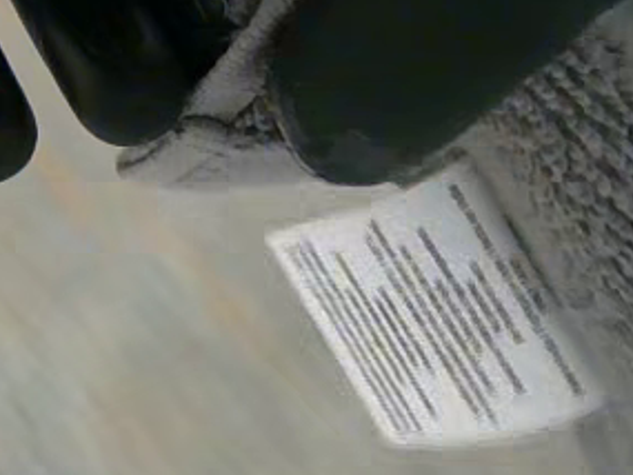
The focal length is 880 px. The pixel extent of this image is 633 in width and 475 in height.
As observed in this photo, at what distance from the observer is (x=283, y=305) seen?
0.541m

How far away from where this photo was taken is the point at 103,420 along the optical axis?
53.6 centimetres

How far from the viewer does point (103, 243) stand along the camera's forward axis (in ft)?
1.786

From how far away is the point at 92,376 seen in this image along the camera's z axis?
53.8 cm

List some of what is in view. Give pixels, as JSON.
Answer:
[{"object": "white care label", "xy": [436, 302]}]

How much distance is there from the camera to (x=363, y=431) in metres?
0.537

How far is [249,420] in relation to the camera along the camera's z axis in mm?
535

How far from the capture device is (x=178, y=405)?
536 millimetres
